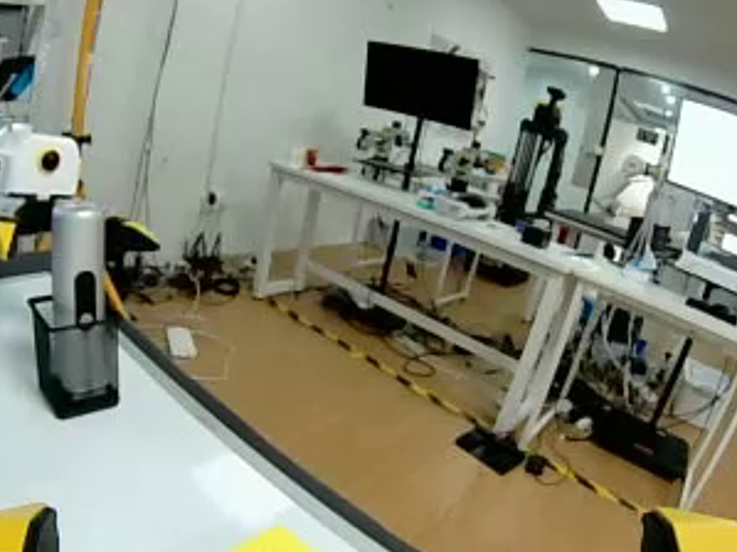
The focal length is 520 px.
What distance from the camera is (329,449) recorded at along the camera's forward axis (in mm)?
1704

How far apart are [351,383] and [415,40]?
3.040 meters

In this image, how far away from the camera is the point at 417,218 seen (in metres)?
2.015

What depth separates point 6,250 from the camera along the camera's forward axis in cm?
35.6

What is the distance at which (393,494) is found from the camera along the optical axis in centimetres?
154.8

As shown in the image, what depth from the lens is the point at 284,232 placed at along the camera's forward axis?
350.5 cm

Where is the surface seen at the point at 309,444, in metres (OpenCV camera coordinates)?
(-0.200, 0.575, 1.701)

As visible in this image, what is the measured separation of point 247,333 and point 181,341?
0.350 m

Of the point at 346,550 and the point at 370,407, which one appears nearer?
the point at 346,550

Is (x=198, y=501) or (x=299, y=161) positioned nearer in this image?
(x=198, y=501)

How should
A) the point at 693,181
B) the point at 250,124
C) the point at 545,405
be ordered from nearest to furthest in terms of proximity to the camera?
the point at 693,181, the point at 545,405, the point at 250,124

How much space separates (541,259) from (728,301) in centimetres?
78.3

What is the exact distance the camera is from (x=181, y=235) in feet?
9.548

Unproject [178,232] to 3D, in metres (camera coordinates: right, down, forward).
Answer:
(-1.106, -0.257, 2.890)

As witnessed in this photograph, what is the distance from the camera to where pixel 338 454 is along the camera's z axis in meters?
1.692

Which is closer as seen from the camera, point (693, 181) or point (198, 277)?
point (693, 181)

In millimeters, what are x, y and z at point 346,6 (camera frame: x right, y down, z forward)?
(-142, -1892, 3294)

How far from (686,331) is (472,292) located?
2.392 m

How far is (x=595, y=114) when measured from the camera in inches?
208.58

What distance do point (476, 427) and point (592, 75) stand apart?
15.775ft

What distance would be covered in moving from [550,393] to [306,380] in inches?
45.94

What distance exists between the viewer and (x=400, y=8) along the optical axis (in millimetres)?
3707

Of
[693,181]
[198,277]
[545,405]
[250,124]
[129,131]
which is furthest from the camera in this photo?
[250,124]
